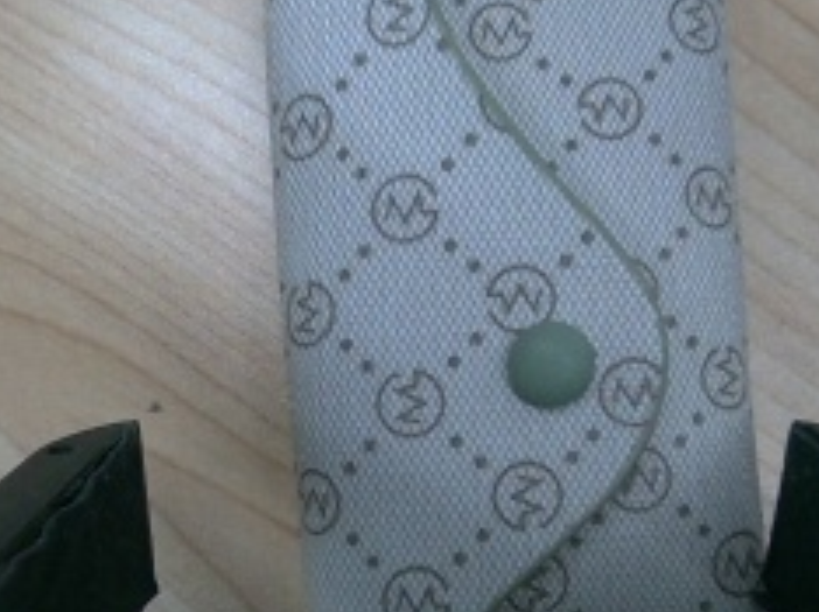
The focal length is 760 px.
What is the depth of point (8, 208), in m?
0.12
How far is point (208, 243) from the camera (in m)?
0.12
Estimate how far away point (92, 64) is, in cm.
12.1
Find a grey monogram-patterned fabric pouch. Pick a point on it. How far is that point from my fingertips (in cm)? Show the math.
Where the fingertips would meet: at (454, 452), depth: about 11.2 cm
Grey monogram-patterned fabric pouch: at (505, 162), depth: about 9.4 cm
Ahead = object depth - fingertip depth = 9.4 - 11.2 = -1.8 cm
Right of the fingertips: about 0.5 cm
Down from the fingertips: about -3.7 cm
Straight-line distance = sqrt(ahead^2 + right^2 + down^2) = sqrt((-1.8)^2 + 0.5^2 + (-3.7)^2) = 4.1 cm
